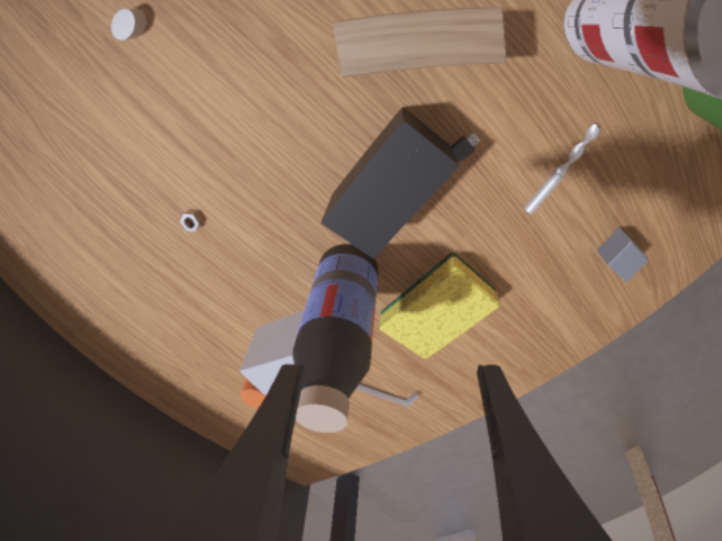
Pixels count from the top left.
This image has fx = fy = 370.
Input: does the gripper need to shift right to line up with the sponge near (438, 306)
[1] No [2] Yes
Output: 2
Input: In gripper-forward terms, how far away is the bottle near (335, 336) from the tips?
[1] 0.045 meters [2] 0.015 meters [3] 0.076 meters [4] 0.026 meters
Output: 3
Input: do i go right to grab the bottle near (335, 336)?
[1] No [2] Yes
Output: 1
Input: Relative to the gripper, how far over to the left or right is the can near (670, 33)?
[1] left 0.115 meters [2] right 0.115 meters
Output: 2
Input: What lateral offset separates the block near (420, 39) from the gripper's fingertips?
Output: right 0.015 meters
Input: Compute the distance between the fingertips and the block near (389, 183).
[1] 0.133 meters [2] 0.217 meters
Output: 1
